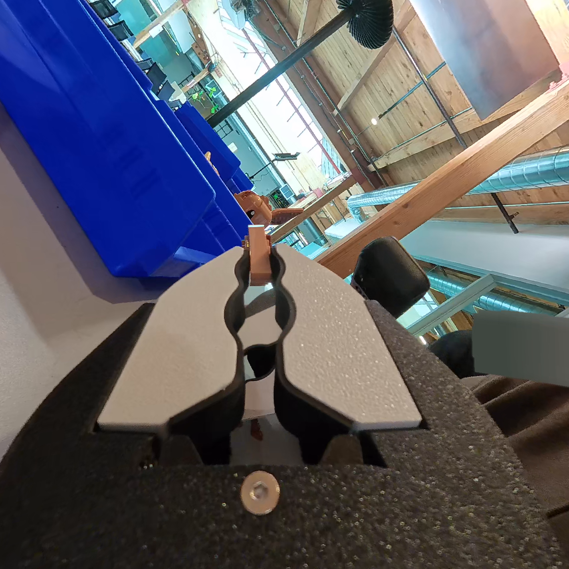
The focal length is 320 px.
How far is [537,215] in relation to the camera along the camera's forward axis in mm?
3479

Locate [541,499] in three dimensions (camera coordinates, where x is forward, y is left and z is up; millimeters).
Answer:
(270, -194, -164)

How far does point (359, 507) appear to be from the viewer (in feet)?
0.165

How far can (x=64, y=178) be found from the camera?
238mm

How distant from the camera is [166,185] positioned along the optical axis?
0.730ft

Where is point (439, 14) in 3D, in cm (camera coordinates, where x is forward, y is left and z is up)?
(186.3, -87.0, 155.4)

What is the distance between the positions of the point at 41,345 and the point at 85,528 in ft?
0.434

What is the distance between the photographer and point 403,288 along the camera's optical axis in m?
0.197

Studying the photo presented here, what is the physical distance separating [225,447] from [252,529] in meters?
0.205

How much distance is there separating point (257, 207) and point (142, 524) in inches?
19.45

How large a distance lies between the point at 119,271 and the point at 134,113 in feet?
0.384

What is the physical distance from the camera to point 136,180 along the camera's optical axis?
227 mm

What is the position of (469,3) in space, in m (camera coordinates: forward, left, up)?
(1.866, -1.036, 1.615)

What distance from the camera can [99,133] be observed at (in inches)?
9.05

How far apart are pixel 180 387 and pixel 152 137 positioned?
0.213 metres

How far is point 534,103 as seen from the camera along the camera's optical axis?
1.903 metres

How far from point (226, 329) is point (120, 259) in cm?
18.6

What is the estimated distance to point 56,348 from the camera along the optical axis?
5.97 inches
